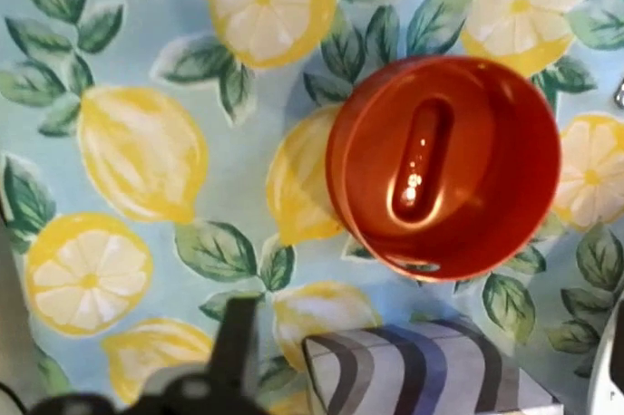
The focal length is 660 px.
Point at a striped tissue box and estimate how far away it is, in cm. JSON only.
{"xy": [415, 373], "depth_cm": 36.2}
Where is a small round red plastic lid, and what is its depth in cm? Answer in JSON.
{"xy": [443, 138], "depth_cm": 40.2}
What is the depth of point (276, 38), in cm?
38.8
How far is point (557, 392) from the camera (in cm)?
46.8
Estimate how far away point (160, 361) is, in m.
0.425
